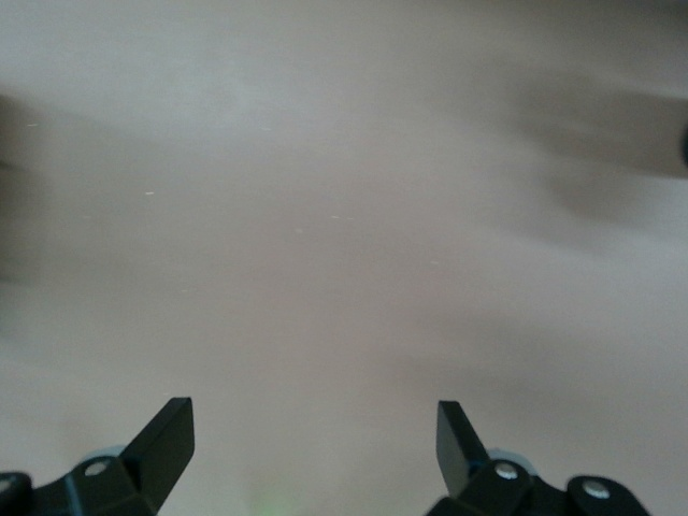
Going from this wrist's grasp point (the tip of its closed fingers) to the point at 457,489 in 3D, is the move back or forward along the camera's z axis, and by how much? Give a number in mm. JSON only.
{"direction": "back", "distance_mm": 30}

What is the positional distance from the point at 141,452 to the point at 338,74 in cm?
52.3

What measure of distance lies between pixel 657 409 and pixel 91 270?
2.789ft

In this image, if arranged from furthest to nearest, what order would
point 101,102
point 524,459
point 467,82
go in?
point 524,459
point 101,102
point 467,82

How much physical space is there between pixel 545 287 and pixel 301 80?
435mm

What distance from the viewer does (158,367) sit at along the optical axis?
0.64 meters

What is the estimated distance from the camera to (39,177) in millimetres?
598

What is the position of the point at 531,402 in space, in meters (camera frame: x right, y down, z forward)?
(0.270, 0.209, 0.603)

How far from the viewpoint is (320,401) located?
62.8 cm

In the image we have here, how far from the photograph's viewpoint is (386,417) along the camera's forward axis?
0.62 m

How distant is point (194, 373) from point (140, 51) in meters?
0.47

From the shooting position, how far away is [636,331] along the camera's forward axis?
1.884 ft

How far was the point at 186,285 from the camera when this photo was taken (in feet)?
2.00

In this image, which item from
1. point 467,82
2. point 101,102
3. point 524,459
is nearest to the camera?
point 467,82

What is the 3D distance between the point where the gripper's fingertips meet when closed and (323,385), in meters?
0.48

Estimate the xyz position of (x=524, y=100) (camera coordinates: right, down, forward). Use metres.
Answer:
(0.229, -0.206, 0.533)

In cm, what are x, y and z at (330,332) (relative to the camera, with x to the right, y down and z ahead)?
(-2.4, 10.6, 60.7)

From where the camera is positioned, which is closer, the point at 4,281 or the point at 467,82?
the point at 467,82

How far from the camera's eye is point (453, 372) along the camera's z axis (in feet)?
1.98

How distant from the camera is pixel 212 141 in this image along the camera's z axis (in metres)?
0.57

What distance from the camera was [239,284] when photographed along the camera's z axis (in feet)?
1.98

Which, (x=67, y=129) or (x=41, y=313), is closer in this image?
(x=67, y=129)

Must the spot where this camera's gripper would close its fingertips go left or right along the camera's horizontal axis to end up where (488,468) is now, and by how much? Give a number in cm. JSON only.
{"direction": "right", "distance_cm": 4.8}

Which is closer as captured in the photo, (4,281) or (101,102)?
(101,102)

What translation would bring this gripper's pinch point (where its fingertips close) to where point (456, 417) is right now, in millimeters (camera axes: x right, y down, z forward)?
(46, -9, -30)

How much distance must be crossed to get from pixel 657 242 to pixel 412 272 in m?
0.33

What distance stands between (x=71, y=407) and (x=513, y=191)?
74.9cm
